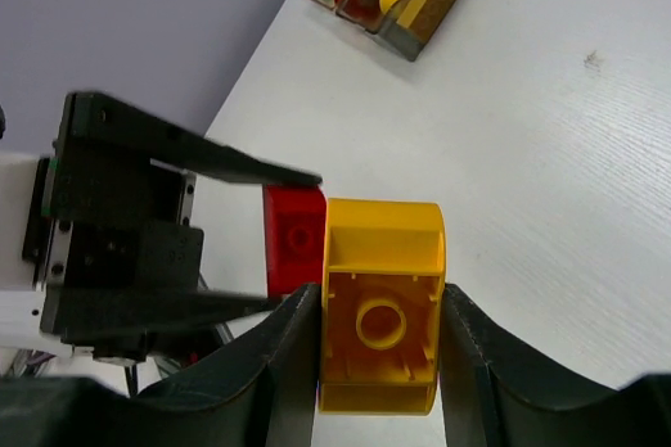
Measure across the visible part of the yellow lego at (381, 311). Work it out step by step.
True span ≈ 5.7 cm
Opposite edges: (377, 413), (387, 202)
Span in pixels = √((387 - 377)² + (413 - 202)²) = 211 px
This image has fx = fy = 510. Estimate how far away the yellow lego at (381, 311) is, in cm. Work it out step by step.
Distance from the camera = focal length × true span / span in pixels = 510 × 5.7 / 211 = 13.8 cm
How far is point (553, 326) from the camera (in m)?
0.359
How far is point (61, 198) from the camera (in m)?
0.221
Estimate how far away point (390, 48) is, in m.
0.538
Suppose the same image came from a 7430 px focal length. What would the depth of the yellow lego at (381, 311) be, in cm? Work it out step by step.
Distance from the camera = focal length × true span / span in pixels = 7430 × 5.7 / 211 = 200.7 cm
